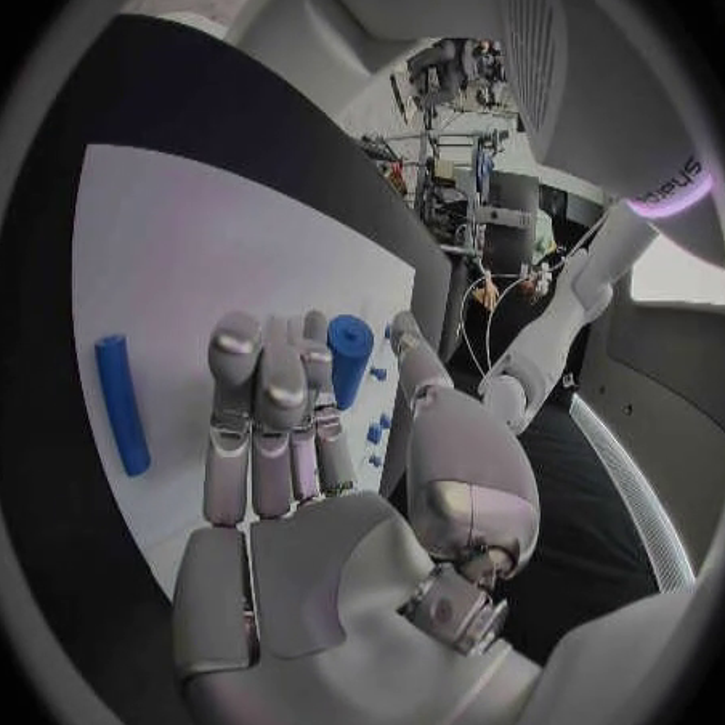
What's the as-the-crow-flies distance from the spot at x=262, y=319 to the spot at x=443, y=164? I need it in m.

1.432 m.

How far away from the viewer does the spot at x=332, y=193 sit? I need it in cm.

15.6 cm.

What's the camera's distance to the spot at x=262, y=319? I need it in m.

0.127 m.

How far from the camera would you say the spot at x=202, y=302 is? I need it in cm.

9.3 cm.

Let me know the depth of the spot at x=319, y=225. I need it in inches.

6.0 in.

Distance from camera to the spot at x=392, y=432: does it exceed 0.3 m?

Yes.

